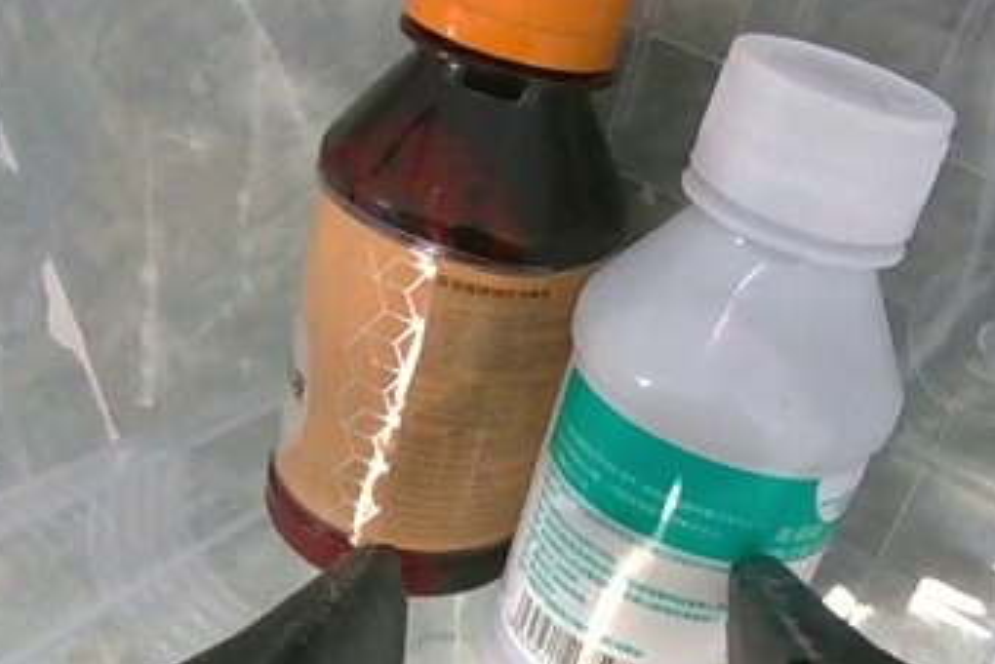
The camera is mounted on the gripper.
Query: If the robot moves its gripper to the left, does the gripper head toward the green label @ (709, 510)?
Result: No.
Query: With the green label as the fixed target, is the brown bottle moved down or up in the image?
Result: Down.
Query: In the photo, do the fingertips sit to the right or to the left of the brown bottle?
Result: Right.
